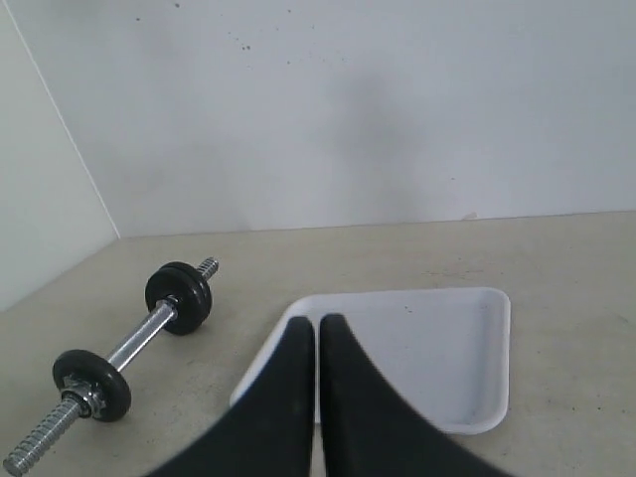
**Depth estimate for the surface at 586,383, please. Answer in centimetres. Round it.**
41 centimetres.

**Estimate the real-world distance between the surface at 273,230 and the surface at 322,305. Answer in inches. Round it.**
12 inches.

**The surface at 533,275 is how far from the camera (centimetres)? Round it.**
57 centimetres.

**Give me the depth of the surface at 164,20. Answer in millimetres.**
771 millimetres.

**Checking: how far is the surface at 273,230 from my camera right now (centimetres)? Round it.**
91 centimetres.

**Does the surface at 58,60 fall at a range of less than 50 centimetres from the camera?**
No.

